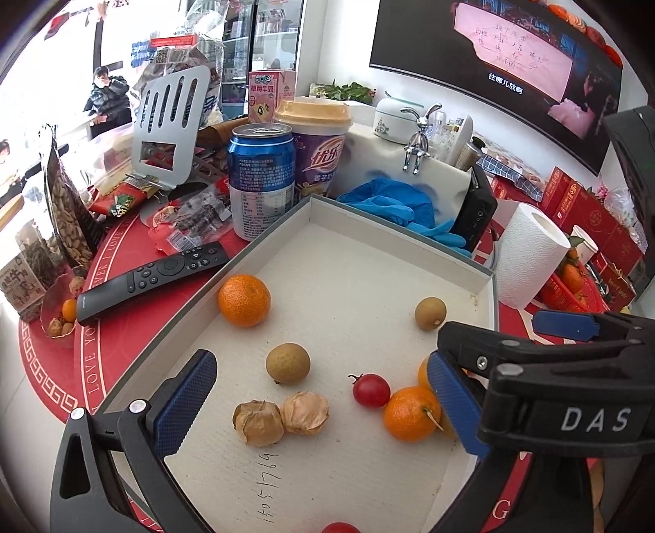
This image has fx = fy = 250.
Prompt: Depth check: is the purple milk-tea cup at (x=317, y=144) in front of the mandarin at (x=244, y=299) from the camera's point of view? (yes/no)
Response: no

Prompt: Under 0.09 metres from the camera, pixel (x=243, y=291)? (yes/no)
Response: no

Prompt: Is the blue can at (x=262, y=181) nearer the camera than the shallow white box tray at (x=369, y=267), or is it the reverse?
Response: The blue can is closest.

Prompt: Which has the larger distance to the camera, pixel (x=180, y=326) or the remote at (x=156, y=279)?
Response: Probably the remote at (x=156, y=279).

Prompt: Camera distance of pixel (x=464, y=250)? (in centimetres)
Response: I'd estimate 24.9 centimetres.

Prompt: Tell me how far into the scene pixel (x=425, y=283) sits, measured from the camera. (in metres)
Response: It's about 0.229 metres away.

